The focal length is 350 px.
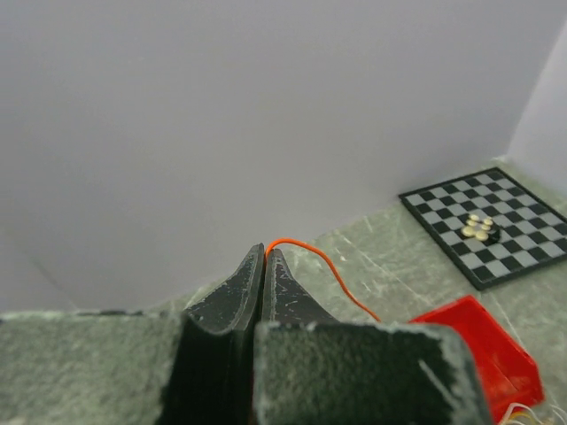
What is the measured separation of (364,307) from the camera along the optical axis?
713 millimetres

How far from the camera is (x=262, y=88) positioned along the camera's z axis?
22.45 inches

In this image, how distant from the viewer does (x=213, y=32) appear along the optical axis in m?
0.484

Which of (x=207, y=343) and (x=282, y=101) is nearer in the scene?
(x=207, y=343)

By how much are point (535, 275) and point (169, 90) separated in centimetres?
80.5

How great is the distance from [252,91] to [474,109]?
0.591 m

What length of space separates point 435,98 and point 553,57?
1.146ft

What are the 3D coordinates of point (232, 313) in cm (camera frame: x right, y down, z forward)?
(-1.1, 2.3, 7.9)

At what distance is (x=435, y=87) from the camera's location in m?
0.740

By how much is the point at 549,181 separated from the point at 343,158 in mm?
636

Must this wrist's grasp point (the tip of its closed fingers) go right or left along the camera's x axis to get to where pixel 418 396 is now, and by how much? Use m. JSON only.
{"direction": "right", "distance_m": 0.018}

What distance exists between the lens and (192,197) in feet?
2.106

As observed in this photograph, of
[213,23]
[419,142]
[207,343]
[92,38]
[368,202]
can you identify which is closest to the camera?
[207,343]

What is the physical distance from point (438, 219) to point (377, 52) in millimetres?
429

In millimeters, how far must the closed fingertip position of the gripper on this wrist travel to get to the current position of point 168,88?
440

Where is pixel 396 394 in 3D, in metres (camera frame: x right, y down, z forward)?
(0.010, 0.016, 0.030)

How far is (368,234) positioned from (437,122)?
0.308 m

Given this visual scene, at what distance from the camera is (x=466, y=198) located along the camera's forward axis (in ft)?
2.908

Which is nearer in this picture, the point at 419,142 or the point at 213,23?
the point at 213,23

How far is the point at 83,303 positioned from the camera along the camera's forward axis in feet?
2.241

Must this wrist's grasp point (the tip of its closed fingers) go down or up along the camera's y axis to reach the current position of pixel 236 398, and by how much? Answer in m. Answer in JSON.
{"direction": "down", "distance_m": 0.018}

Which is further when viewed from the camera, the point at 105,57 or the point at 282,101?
the point at 282,101

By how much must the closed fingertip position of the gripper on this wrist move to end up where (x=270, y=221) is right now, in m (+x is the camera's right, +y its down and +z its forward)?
(-0.020, -0.002, 0.620)

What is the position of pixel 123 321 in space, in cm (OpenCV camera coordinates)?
(-1.6, 1.1, 3.4)

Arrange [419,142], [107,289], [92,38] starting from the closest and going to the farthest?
1. [92,38]
2. [107,289]
3. [419,142]

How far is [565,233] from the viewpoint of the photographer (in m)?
0.783

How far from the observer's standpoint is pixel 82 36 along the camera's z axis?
1.383ft
